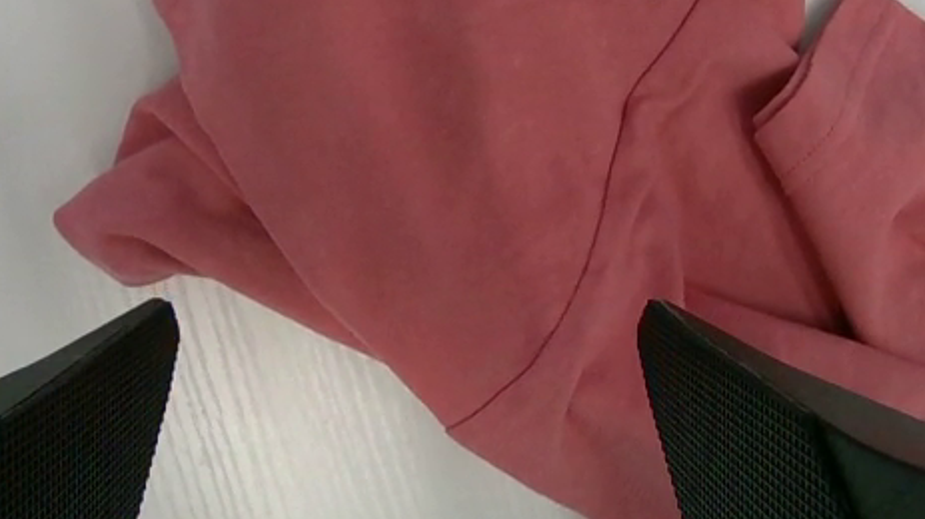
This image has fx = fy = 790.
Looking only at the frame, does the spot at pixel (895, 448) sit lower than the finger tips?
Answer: Yes.
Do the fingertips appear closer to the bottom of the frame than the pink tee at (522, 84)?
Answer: Yes.
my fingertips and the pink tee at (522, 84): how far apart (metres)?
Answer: The pink tee lies roughly 0.111 m from the fingertips.
